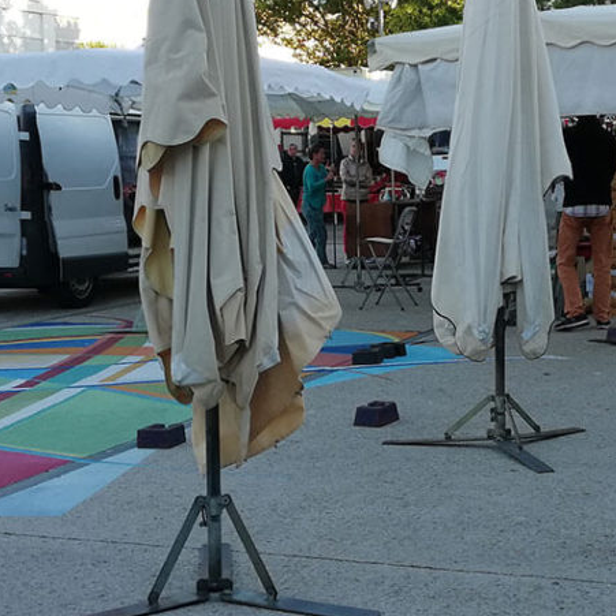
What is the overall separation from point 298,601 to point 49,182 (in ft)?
33.9

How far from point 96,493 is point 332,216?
16288 mm

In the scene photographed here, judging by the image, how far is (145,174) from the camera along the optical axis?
478 centimetres

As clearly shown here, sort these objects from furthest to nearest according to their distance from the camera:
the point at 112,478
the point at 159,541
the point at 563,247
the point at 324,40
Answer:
the point at 324,40
the point at 563,247
the point at 112,478
the point at 159,541

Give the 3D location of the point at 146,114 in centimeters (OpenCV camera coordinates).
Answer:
(-54, -64, 466)

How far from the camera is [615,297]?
1313 centimetres

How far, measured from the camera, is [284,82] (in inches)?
605

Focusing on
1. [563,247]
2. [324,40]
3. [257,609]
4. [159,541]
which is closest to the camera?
[257,609]

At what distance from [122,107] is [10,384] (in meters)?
7.04

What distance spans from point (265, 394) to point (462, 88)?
292 cm

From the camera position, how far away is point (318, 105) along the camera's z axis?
16.6m

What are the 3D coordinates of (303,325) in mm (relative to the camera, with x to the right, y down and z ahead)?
(-14, 65, 5026)

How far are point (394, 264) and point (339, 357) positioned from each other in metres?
4.01

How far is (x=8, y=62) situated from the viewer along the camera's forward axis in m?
14.9

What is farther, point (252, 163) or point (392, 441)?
point (392, 441)

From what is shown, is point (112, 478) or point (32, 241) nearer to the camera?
point (112, 478)

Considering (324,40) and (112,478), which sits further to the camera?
(324,40)

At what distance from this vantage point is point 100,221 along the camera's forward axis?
1532 centimetres

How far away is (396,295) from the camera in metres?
15.3

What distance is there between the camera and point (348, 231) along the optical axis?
19.9 meters

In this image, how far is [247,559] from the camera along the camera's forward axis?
5.61 meters

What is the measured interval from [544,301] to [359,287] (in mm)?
8299

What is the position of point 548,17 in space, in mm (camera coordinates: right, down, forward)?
(1868, -2255, 10849)
